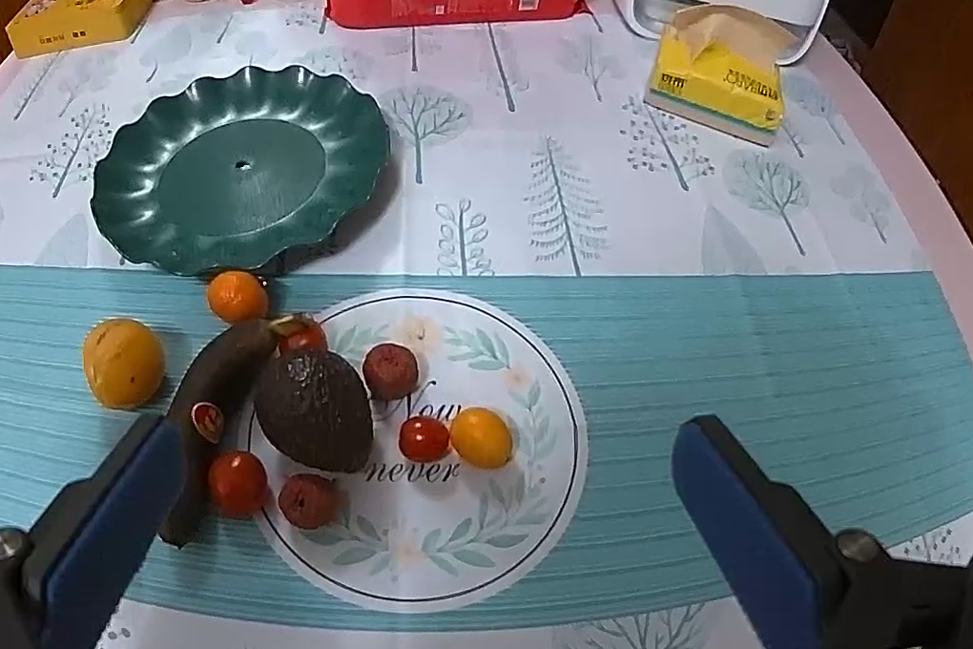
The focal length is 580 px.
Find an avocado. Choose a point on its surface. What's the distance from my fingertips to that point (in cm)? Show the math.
Where the fingertips would meet: at (433, 409), depth ≈ 12.9 cm
Avocado: at (315, 409), depth ≈ 28.2 cm
Forward = object depth − fingertip depth = 28.2 − 12.9 = 15.3 cm
Right of the fingertips ≈ -5.8 cm
Down from the fingertips ≈ 4.5 cm
Total distance = √(forward² + right² + down²) = √(15.3² + (-5.8)² + 4.5²) = 17.0 cm
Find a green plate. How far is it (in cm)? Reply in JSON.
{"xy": [240, 184], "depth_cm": 43.8}
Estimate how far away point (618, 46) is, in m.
0.59
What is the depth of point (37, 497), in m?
0.28
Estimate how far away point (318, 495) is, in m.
0.28
